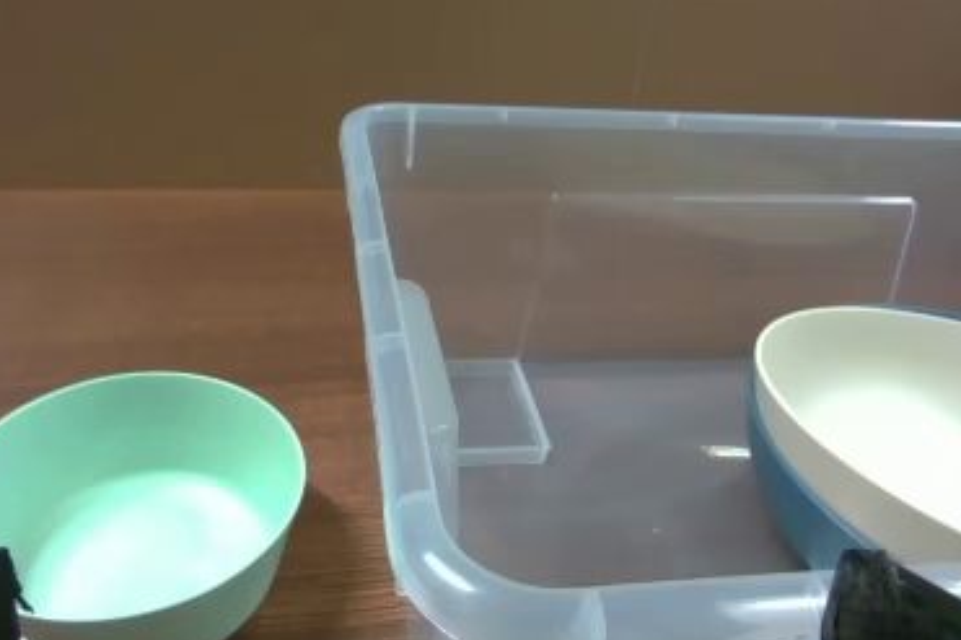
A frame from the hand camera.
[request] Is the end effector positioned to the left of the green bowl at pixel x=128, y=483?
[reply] no
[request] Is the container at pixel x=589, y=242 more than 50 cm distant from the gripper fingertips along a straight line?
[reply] no
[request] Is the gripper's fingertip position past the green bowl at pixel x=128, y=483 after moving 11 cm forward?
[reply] no
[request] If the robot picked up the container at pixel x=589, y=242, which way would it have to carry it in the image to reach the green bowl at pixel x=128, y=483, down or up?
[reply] down
